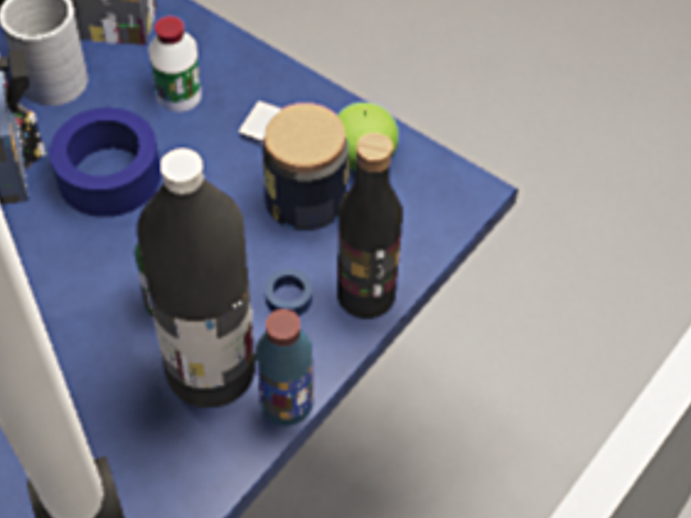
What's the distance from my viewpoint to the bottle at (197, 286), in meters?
1.02m.

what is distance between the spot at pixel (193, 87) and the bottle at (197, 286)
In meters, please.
0.43m.

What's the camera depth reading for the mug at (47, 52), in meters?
1.34m.

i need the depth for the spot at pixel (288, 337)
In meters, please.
1.08m.

